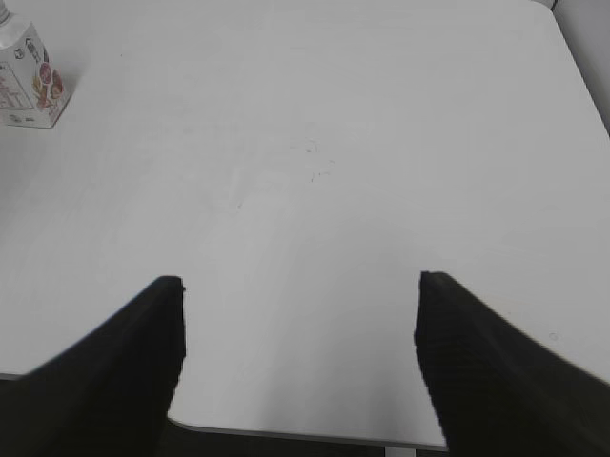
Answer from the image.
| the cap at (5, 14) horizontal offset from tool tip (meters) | left 0.24 |
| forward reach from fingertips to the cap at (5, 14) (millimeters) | 336 |
